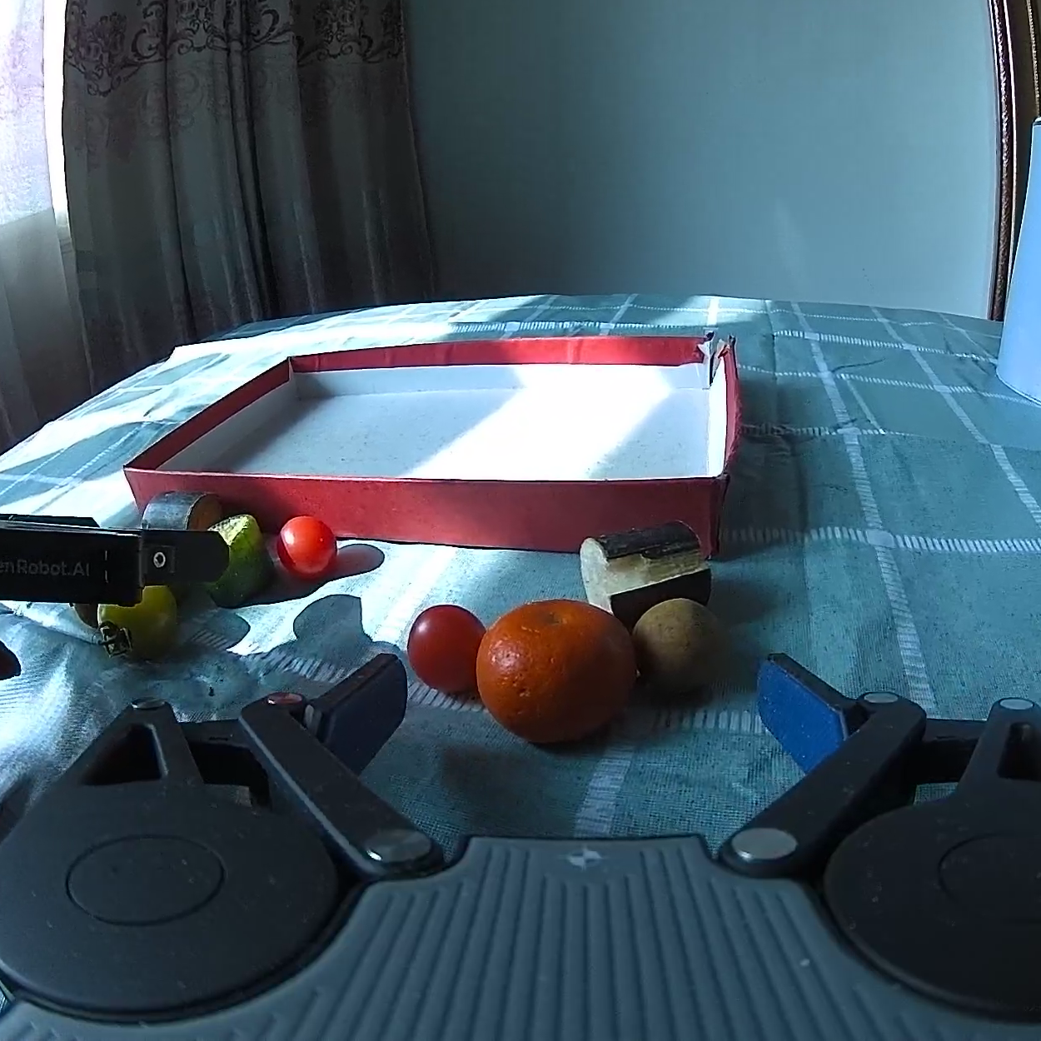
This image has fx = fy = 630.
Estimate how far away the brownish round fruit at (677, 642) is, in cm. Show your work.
True size ≈ 2.8 cm
Edges: (669, 600), (688, 693)
Size in the image = √((688 − 669)² + (693 − 600)²) = 95 px
Distance = focal length × true size / size in the image = 630 × 2.8 / 95 = 18.6 cm
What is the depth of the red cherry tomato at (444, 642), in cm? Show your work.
True size ≈ 2.6 cm
Edges: (437, 689), (451, 605)
Size in the image = √((451 − 437)² + (689 − 605)²) = 85 px
Distance = focal length × true size / size in the image = 630 × 2.6 / 85 = 19.3 cm
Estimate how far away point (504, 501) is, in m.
0.243
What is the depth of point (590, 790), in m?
0.145
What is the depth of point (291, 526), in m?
0.240
